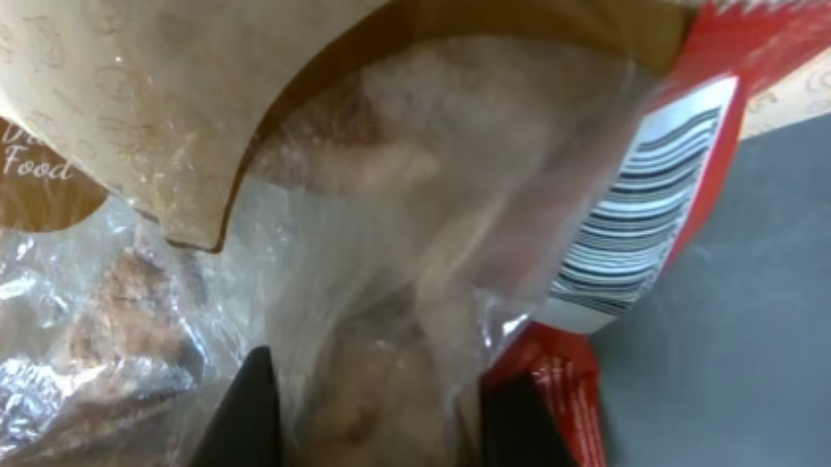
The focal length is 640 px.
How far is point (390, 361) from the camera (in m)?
0.07
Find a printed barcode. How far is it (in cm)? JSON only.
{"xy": [629, 233], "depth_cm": 8.6}
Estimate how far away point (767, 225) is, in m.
0.09
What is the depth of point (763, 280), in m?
0.09
